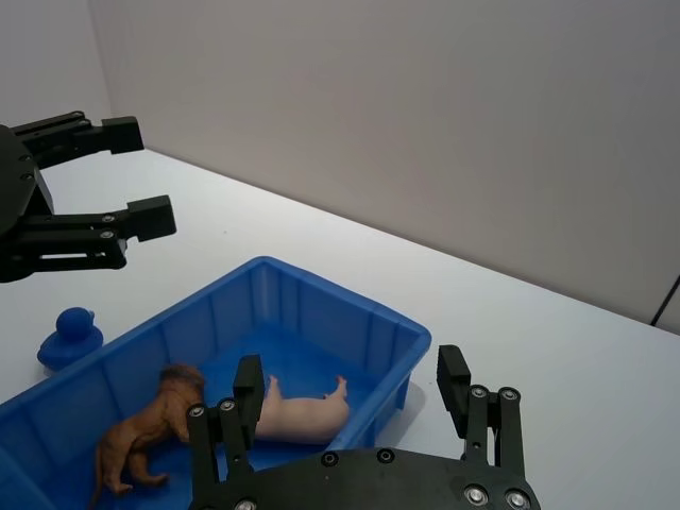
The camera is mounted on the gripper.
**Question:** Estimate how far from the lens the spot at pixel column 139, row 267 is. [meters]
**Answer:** 0.492 m.

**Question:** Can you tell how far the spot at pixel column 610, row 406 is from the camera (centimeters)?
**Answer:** 35.8 cm.

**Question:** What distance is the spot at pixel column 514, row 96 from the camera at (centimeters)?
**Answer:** 43.8 cm.

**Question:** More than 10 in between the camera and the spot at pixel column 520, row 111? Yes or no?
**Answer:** Yes.

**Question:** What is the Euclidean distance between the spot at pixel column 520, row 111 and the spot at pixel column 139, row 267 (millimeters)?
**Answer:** 462 mm.

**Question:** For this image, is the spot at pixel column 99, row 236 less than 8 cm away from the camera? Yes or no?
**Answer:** No.

